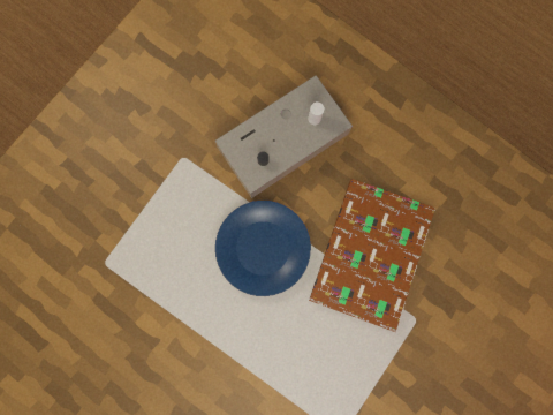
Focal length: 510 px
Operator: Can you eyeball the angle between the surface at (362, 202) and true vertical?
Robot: About 90 deg
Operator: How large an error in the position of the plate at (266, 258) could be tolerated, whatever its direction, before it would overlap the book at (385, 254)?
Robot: About 0.9 inches
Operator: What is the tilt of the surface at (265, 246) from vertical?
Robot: About 90 deg
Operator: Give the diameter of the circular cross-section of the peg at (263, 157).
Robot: About 0.8 inches
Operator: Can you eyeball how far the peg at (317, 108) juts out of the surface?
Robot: About 2.0 inches
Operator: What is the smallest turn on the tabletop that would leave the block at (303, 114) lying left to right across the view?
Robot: About 34 deg
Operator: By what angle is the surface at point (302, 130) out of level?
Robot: About 0 deg
